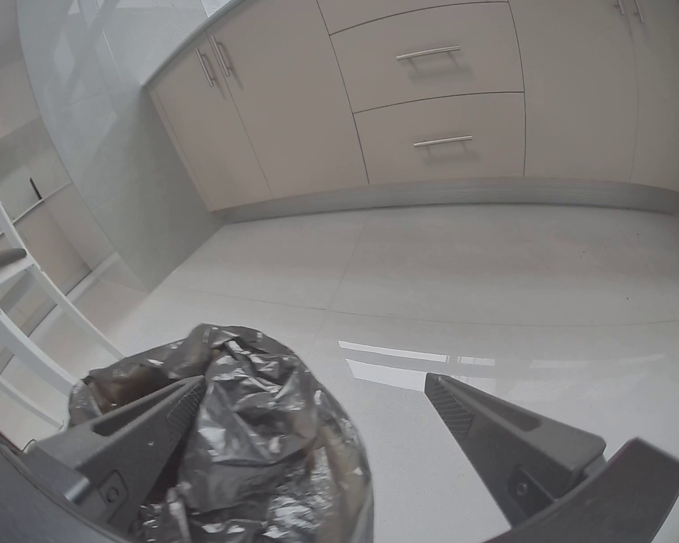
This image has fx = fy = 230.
From the surface at x=110, y=153, how far is the surface at x=523, y=297?
a. 131mm
b. 281mm
c. 604mm
d. 1298mm
d. 1298mm
For the surface at x=129, y=128 and the surface at x=115, y=309, which is farther from the camera?
a. the surface at x=129, y=128
b. the surface at x=115, y=309
b. the surface at x=115, y=309
Between the surface at x=326, y=57 and the surface at x=523, y=297, which is nearer the lens?
a. the surface at x=326, y=57
b. the surface at x=523, y=297
b. the surface at x=523, y=297
